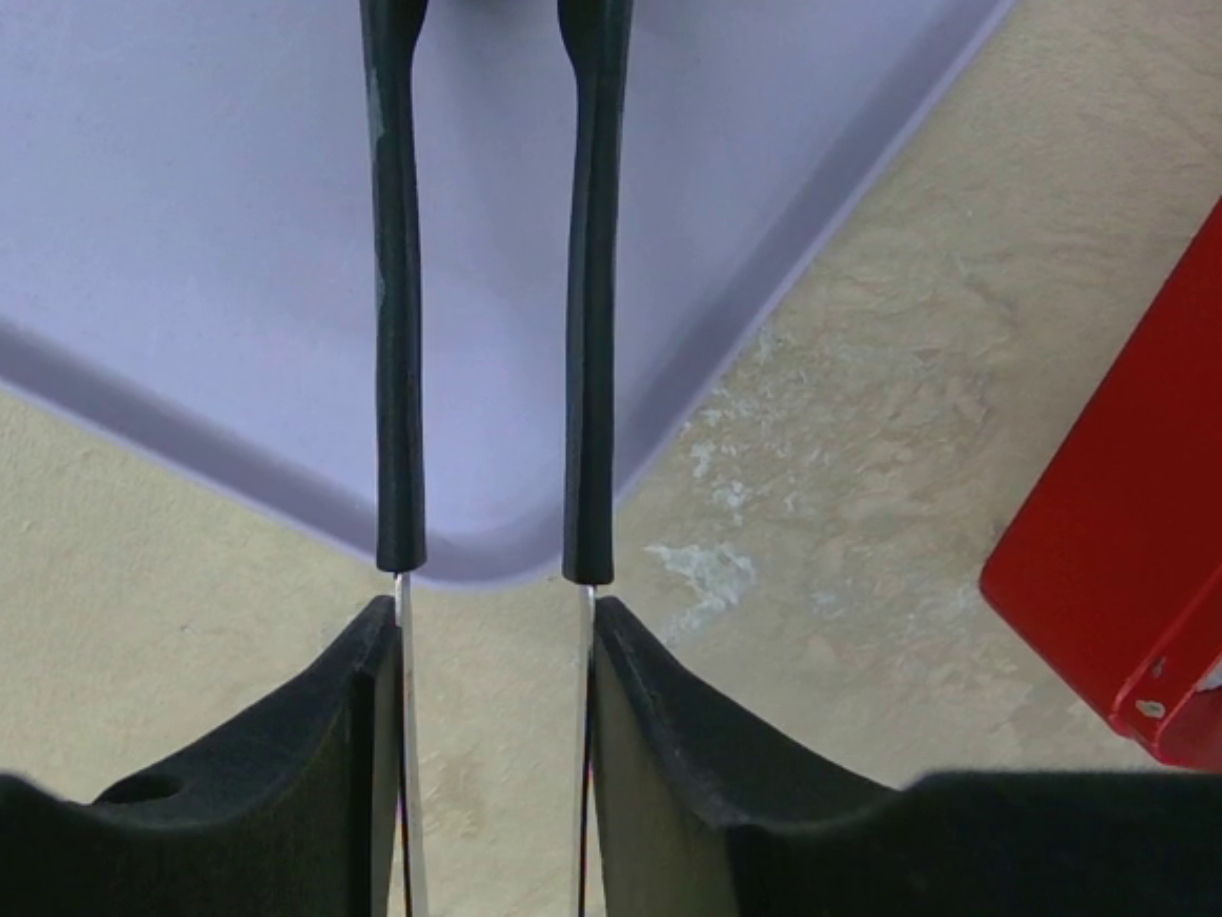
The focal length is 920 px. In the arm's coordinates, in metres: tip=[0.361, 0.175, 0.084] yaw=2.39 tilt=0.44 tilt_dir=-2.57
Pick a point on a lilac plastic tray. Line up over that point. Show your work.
Lilac plastic tray: at (47, 177)
Spot straight below the gripper: (466, 448)
Error right in the image ≈ -0.079 m
Error up in the image ≈ 0.061 m
Image right, in the arm's axes = (cos(yaw), sin(yaw)) = (cos(2.39), sin(2.39)) = (-0.731, 0.683)
Image up, in the arm's axes = (-sin(yaw), cos(yaw)) = (-0.683, -0.731)
Move = error right × image right + error up × image up = -0.079 × (-0.731, 0.683) + 0.061 × (-0.683, -0.731) = (0.016, -0.099) m
New position = tip + move = (0.361, 0.175) + (0.016, -0.099) = (0.377, 0.076) m
Length of the move = √(0.016² + (-0.099)²) = 0.100 m
Lined up before the move (within 0.02 m)? 0.100 ≥ 0.02, so no
